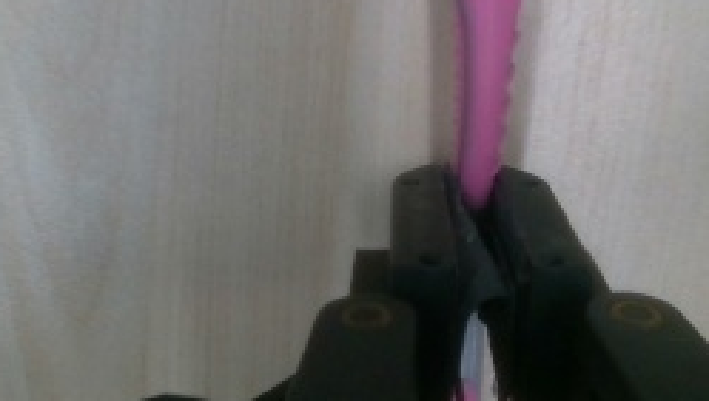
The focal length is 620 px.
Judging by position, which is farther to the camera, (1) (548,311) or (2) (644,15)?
(2) (644,15)

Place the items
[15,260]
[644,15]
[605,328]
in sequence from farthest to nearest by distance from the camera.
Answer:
[15,260]
[644,15]
[605,328]

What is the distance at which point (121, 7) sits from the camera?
0.10m

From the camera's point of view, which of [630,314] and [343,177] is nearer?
[630,314]

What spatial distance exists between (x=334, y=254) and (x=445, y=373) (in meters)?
0.05

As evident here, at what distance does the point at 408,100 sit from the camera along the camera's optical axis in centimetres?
10.7

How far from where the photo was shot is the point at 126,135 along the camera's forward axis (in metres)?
0.11

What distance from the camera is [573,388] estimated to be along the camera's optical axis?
7.5cm

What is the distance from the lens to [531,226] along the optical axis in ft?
0.26

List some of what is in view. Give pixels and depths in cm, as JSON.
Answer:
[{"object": "toothbrush", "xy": [485, 46], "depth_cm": 7.9}]

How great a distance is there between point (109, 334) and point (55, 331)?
0.01 metres

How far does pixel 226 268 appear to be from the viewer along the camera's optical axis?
121mm

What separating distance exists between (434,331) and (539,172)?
0.05 m

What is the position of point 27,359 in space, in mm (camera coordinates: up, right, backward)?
(-32, -65, -131)

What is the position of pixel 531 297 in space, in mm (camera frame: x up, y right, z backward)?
(-11, 21, -73)

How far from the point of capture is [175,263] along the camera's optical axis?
0.398ft

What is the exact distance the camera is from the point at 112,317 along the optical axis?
0.415 ft

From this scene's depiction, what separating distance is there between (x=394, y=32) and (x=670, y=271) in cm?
6.9
